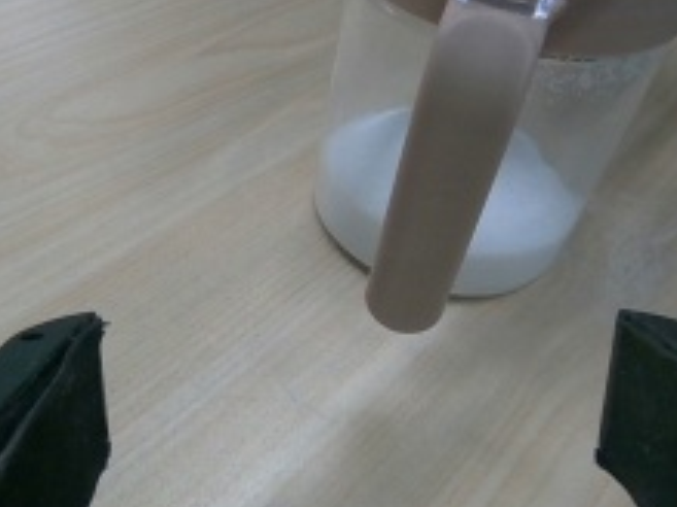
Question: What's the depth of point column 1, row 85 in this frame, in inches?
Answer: 9.5 inches, roughly.

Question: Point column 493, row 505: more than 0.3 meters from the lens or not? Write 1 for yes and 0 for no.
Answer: 0

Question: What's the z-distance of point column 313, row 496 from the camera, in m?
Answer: That's 0.144 meters.

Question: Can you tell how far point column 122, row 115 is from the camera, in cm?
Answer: 23.6 centimeters or so.

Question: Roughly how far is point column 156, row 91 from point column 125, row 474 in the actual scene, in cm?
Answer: ~15.6 centimeters

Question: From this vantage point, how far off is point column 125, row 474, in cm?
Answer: 14.1 centimeters from the camera.

